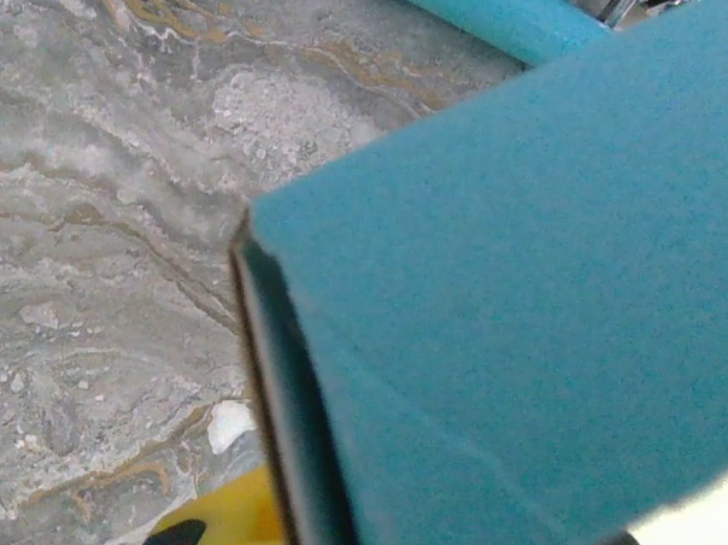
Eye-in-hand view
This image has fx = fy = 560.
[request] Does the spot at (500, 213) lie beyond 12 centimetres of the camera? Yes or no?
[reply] No
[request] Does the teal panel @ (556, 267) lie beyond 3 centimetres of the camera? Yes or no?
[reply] Yes
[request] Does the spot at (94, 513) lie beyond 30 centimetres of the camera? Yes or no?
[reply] No
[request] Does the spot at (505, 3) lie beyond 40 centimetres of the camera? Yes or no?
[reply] No
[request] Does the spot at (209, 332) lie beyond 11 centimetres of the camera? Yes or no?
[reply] Yes
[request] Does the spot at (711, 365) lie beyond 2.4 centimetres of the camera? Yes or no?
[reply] Yes
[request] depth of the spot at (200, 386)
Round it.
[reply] 20 centimetres
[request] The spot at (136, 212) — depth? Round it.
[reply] 19 centimetres
